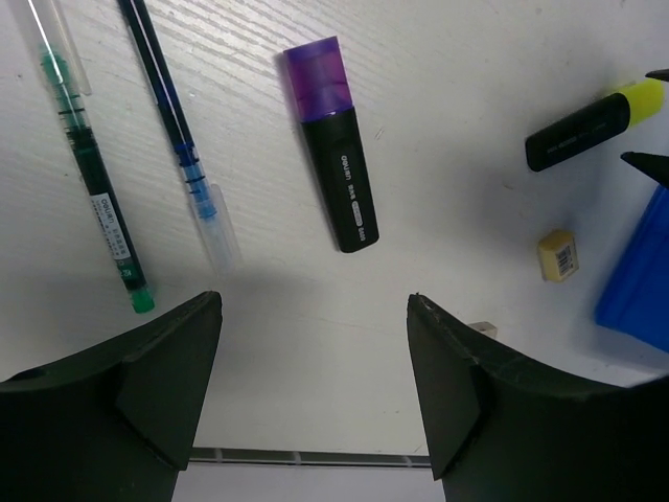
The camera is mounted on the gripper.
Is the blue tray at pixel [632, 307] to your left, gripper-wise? No.
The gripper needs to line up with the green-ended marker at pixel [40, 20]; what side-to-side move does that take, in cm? 10.3 cm left.
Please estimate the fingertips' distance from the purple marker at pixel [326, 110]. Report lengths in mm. About 94 mm.
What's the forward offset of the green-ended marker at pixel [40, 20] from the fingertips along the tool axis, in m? About 0.082 m.
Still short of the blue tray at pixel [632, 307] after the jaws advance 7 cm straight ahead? Yes.
